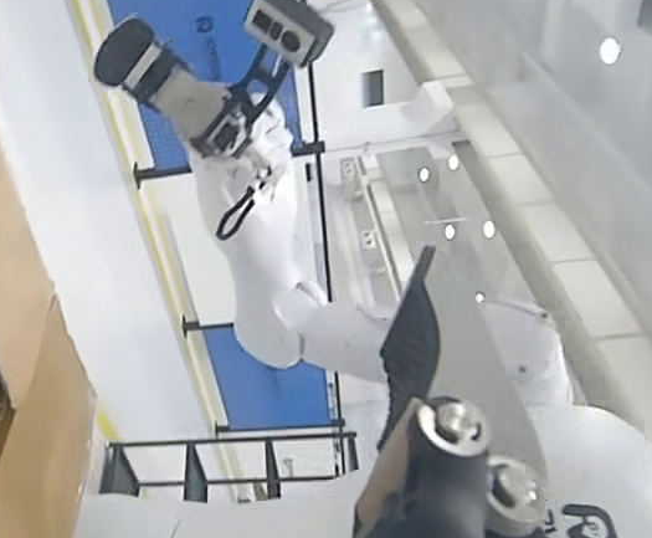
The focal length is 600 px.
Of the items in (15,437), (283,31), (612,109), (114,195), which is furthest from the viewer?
(612,109)

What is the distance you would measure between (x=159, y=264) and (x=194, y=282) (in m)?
0.287

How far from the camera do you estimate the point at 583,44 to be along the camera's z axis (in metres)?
5.619

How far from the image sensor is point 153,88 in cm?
45.7

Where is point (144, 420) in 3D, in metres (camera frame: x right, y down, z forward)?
(-1.033, 0.904, 3.426)

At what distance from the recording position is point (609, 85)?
5502mm

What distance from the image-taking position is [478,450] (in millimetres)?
89

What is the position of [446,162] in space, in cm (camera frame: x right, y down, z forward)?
(116.9, -107.6, 652.4)

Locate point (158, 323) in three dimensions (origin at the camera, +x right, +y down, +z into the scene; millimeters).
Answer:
(-1098, 380, 3944)

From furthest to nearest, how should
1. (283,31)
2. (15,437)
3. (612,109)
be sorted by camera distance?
(612,109) → (283,31) → (15,437)

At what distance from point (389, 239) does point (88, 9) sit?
3950 millimetres

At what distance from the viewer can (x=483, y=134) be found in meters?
6.331

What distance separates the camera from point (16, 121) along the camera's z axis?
80.67 inches

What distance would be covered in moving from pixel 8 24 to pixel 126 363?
1.921m

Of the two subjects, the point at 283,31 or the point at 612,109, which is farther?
the point at 612,109

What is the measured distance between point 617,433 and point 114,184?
3146 millimetres

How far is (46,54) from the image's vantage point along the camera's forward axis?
2.413 metres

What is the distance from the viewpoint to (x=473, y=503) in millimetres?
83

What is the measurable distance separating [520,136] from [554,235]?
1115 millimetres

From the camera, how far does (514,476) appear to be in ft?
0.308

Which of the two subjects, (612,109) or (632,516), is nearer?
(632,516)

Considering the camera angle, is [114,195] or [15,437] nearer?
[15,437]

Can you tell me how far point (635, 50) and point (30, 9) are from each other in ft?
15.197
